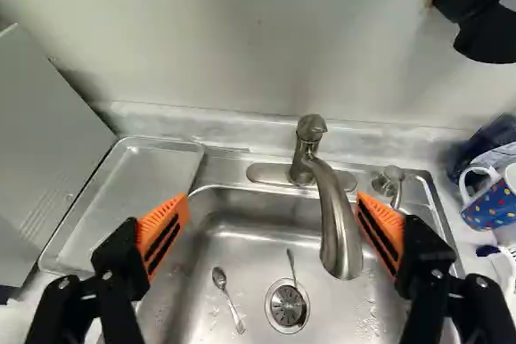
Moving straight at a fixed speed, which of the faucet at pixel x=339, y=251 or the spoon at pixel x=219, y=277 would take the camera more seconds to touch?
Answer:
the spoon
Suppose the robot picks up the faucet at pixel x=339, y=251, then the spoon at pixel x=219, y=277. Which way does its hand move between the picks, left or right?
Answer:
left
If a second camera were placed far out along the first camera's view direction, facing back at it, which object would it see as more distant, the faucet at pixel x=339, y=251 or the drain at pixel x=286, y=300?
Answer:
the faucet
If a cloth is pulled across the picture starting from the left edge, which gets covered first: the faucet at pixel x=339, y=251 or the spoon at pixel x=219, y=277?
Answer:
the spoon
